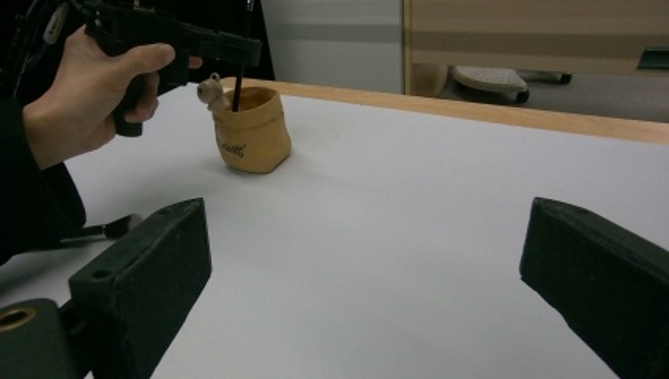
Question: Is the gap between the camera and the small tan pouch-shaped holder located at column 251, row 131 smaller than 0.5 feet? Write 1 for yes and 0 for no.
Answer: 0

Question: i need the depth for the surface at column 537, row 356
Use a full sentence.
Answer: The surface at column 537, row 356 sits 0.6 feet from the camera.

Question: Compare the depth of the surface at column 507, row 41 and the surface at column 322, row 63; which is closer to the camera? Use a full sentence.
Answer: In the comparison between the surface at column 507, row 41 and the surface at column 322, row 63, the closer to the camera is the surface at column 507, row 41.

Question: In three-dimensional space, how far apart are the small tan pouch-shaped holder located at column 251, row 131 and the surface at column 571, row 48? Use a full sentence.
Answer: The distance separating the small tan pouch-shaped holder located at column 251, row 131 and the surface at column 571, row 48 is roughly 4.3 feet.

Question: Could you check which is nearer to the camera, the surface at column 411, row 51 or the surface at column 571, row 48? Use a full sentence.
Answer: For the surface at column 411, row 51 versus the surface at column 571, row 48, closer to the camera is the surface at column 571, row 48.

Question: Less than 0.1 feet between the lens and the surface at column 161, row 236? Write 1 for yes and 0 for no.
Answer: 0

Question: In the actual world, the surface at column 411, row 51 is how far from the surface at column 322, row 63? Use a full sentence.
Answer: Taking depth into account, the surface at column 411, row 51 and the surface at column 322, row 63 are 1.4 feet apart.

Question: Range to the surface at column 459, row 35? Use a full sentence.
Answer: Relative to the camera, the surface at column 459, row 35 sits at a depth of 4.4 feet.

